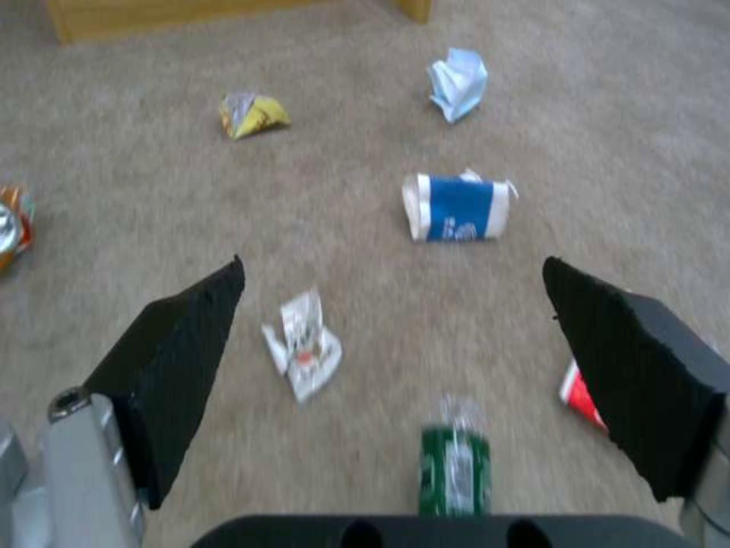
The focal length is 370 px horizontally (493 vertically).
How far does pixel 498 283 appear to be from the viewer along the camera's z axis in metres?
0.45

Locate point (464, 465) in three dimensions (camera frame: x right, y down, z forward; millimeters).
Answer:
(77, 109, 281)

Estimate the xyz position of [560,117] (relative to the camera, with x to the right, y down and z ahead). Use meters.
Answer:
(0.364, -0.220, 0.680)

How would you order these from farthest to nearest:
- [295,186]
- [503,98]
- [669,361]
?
[503,98] > [295,186] > [669,361]

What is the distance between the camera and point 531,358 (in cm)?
39.6

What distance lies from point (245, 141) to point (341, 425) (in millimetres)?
363

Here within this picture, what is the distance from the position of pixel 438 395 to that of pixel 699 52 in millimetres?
1099

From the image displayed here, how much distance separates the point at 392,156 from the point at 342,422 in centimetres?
33.2

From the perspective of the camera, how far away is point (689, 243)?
1.719 ft

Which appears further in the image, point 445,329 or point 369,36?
point 369,36

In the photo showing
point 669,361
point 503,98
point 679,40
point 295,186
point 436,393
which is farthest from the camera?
point 679,40

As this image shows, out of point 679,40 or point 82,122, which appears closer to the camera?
point 82,122

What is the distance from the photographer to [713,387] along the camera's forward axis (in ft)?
0.23

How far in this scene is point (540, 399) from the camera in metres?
0.37

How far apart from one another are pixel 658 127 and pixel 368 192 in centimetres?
60.6

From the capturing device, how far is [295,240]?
454mm

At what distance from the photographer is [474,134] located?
0.62 meters

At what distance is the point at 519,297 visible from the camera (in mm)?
440

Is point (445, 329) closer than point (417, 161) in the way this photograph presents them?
Yes

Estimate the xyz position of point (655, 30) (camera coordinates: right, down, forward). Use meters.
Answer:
(0.792, -0.501, 0.991)

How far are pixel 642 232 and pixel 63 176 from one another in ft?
2.62

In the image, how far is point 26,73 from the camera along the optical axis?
0.59m

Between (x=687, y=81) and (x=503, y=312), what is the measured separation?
79.0 cm
